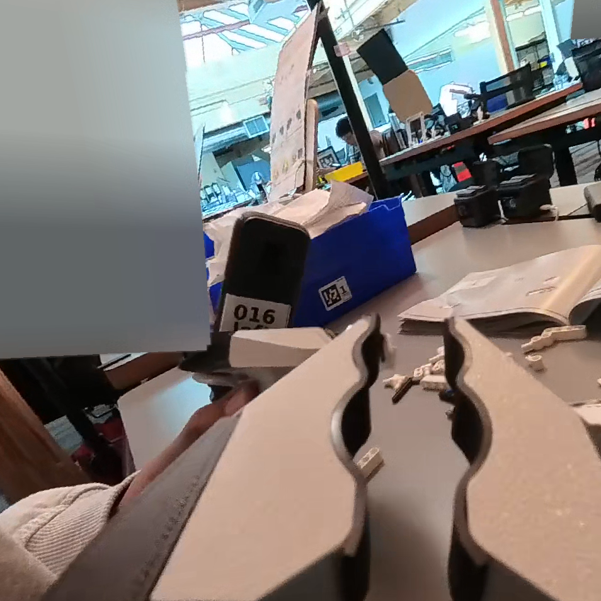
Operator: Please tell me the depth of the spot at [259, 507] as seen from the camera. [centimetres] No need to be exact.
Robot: I'd estimate 8 cm.
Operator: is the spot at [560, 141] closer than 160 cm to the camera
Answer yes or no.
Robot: No
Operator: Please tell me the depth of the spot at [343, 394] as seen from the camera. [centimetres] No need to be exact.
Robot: The camera is 10 cm from the spot at [343, 394].
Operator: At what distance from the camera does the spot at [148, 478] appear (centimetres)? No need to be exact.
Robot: Close to 28 cm.
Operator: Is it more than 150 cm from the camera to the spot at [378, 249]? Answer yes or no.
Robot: No
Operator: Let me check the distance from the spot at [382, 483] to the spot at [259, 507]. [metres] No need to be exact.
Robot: I get 0.23 m.
